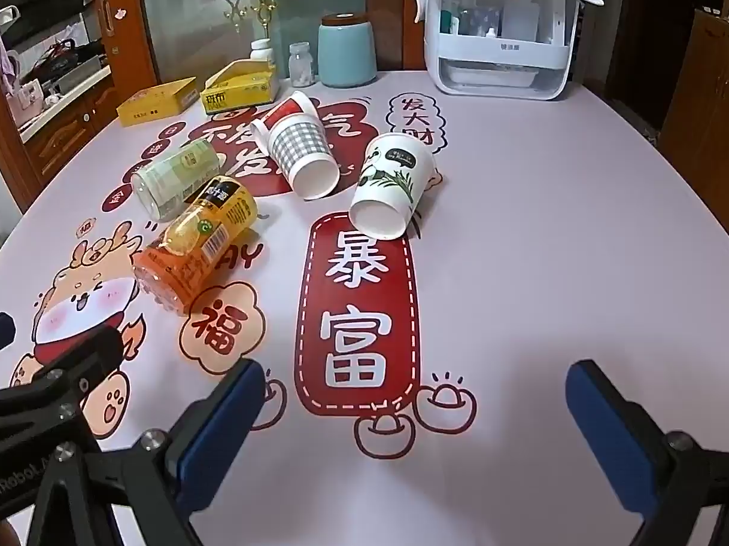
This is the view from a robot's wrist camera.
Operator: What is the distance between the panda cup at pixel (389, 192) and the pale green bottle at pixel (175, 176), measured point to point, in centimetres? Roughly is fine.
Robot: They're about 26 cm apart.
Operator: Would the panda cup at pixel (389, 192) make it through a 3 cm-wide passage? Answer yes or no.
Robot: no
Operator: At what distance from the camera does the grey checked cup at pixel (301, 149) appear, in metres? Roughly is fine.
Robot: 0.35 m or so.
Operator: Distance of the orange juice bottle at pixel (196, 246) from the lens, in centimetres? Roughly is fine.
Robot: It's 26 cm away.
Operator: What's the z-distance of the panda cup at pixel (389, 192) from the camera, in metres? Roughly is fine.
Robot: Depth: 0.31 m.
